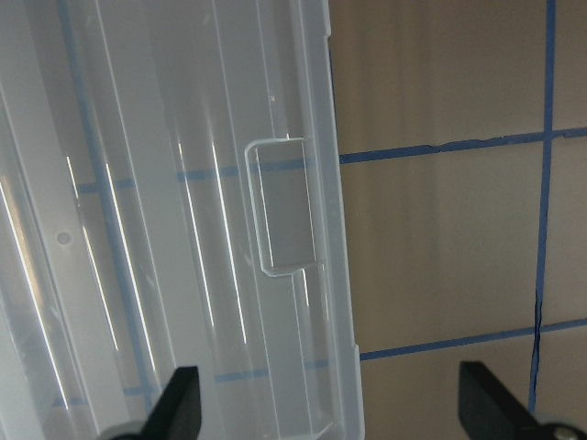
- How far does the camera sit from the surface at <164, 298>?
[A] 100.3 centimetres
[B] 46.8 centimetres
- B
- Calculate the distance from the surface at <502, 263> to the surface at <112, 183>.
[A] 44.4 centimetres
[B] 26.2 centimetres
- A
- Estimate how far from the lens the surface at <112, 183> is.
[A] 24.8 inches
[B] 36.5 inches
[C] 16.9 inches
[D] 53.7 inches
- C
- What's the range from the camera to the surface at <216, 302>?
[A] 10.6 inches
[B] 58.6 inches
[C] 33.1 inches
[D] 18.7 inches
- D
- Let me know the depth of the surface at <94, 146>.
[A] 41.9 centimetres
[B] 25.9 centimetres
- A
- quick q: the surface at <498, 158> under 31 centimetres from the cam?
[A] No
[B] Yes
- A
